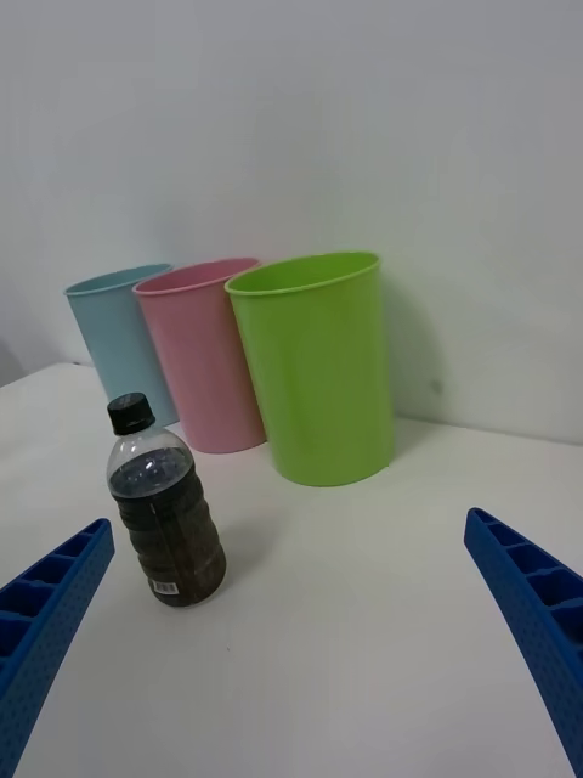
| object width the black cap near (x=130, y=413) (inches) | 1 |
